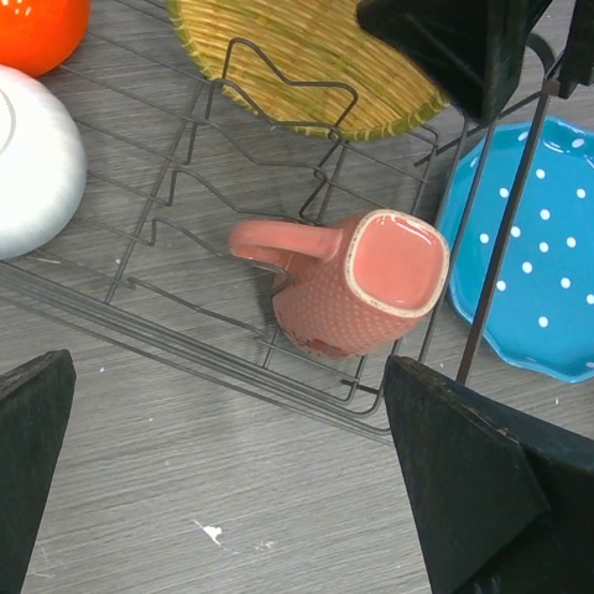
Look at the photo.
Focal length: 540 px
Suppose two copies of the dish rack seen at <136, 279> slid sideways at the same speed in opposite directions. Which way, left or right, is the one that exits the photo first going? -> left
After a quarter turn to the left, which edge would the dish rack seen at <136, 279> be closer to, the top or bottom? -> bottom
